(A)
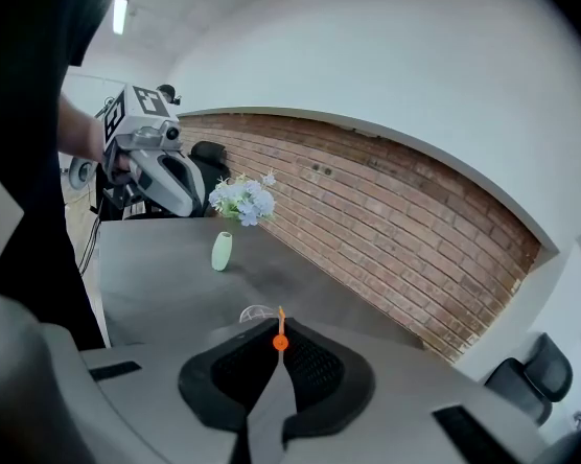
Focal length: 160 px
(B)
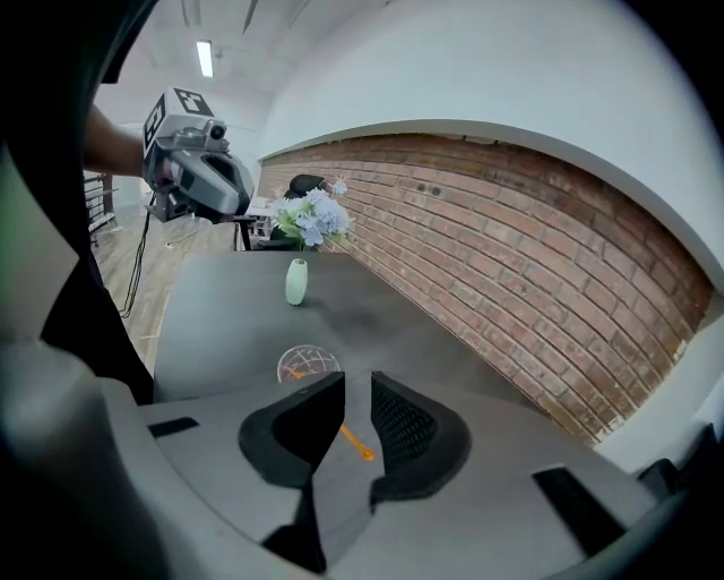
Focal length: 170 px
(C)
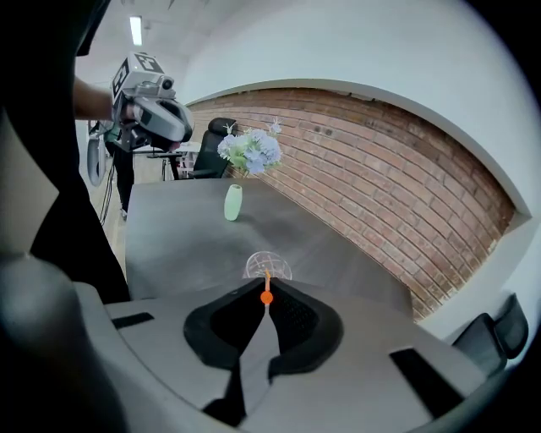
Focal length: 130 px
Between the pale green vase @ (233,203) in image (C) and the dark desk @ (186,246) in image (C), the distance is 200 mm.
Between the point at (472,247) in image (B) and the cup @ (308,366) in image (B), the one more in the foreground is the cup @ (308,366) in image (B).
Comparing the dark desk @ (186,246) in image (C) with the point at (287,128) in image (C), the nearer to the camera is the dark desk @ (186,246) in image (C).
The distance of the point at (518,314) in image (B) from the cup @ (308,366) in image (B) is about 611 mm.
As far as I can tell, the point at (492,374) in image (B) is 444 mm from the camera.
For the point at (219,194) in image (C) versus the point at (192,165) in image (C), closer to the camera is the point at (219,194) in image (C).
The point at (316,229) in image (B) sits 296 mm from the camera.
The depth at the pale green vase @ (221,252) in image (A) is 459 mm.
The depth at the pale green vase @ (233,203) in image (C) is 421 mm.
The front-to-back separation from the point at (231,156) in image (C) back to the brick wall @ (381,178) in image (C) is 192 mm.
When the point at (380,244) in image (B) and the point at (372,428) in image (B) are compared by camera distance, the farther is the point at (380,244) in image (B).
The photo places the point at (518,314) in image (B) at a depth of 424 mm.
